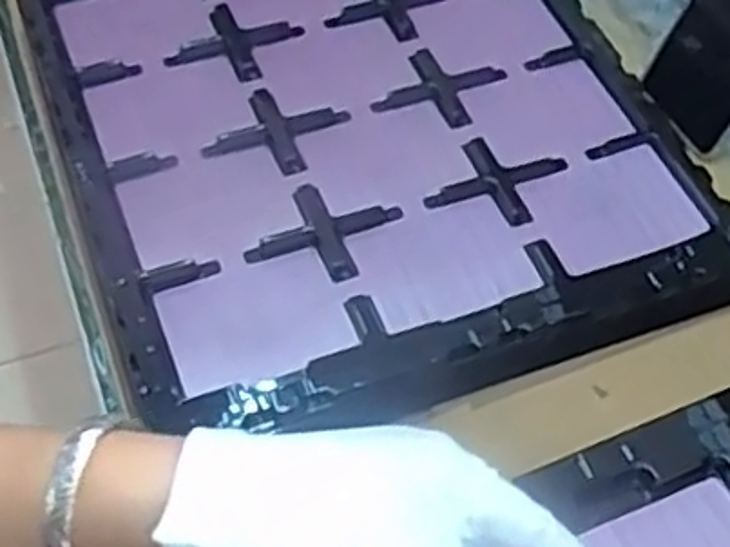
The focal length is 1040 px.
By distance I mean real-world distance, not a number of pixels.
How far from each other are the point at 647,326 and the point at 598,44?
20.3 centimetres

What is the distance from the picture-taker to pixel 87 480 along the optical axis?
327 mm

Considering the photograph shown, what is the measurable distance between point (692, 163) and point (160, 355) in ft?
1.052

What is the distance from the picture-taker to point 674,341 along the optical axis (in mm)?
547

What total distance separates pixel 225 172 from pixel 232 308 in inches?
3.78

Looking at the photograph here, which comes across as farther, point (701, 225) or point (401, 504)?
point (701, 225)

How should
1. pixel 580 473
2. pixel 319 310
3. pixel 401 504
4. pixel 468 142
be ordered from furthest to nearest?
pixel 468 142, pixel 319 310, pixel 580 473, pixel 401 504

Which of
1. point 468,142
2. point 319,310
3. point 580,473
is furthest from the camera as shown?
point 468,142

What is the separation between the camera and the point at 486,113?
62.6 centimetres

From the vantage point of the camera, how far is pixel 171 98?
63.0 centimetres

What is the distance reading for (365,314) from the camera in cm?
53.7

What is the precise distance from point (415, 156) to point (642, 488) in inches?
10.32

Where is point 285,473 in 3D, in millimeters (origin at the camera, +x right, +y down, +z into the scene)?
(-25, 63, 330)

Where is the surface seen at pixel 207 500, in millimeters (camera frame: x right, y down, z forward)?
(-48, 69, 319)

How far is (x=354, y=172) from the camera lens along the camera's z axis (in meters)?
0.597

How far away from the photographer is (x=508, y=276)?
1.804 feet

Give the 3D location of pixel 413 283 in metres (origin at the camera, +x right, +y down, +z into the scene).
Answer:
(0.026, 0.005, 0.550)

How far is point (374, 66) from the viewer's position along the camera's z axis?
25.35 inches

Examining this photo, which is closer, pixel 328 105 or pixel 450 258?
pixel 450 258

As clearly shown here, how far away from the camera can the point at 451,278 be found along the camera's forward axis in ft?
1.806

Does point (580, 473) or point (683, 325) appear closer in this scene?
point (580, 473)

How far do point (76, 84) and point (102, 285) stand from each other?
150 mm

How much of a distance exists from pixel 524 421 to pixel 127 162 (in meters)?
0.263
